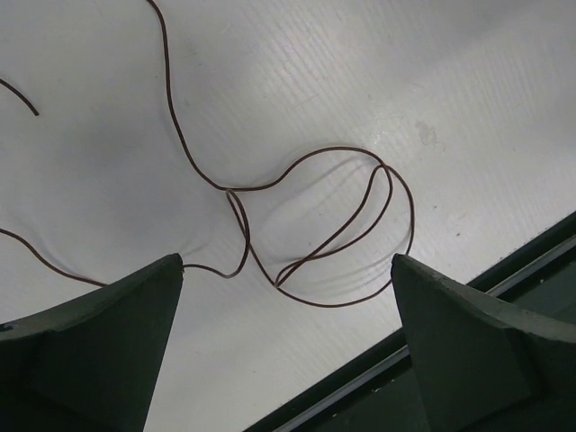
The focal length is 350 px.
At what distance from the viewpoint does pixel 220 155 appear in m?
0.192

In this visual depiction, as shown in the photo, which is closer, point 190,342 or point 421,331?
point 421,331

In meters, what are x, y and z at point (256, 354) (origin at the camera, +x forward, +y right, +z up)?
(0.247, -0.024, -0.093)

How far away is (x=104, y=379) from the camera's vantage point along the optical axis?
8.7cm

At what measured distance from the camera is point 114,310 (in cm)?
9.1

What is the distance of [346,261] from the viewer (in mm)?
230

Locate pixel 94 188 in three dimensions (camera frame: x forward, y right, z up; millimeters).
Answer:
(187, -104, 18)

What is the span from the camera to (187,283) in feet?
0.712

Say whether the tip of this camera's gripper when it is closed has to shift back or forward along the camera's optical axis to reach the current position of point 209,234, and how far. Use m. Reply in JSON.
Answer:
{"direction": "forward", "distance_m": 0.058}

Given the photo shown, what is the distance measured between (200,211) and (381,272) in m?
0.125

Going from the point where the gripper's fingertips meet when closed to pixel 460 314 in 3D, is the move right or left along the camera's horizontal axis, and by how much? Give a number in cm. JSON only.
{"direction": "right", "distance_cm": 4.5}

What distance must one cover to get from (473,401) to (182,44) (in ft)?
0.596

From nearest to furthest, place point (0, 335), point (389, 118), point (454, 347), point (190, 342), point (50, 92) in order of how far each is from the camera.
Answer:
point (0, 335) < point (454, 347) < point (50, 92) < point (389, 118) < point (190, 342)

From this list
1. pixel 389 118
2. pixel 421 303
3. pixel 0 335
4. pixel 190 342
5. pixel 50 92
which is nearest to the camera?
pixel 0 335

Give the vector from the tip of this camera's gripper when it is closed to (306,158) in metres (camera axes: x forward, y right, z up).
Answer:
(0.051, 0.011, 0.053)

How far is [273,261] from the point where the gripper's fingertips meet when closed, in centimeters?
7.3

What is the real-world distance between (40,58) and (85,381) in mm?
155

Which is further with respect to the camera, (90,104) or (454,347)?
(90,104)

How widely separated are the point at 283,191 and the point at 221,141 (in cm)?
4.4

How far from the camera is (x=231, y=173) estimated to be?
196mm

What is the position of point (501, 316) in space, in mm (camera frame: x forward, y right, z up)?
(82, 49, -22)

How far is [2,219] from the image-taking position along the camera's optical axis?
0.185 meters

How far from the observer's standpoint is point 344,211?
0.217m

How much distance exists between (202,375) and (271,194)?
5.48 inches

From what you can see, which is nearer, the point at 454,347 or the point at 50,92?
the point at 454,347

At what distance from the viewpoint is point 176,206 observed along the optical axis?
198mm

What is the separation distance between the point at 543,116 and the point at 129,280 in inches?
9.68
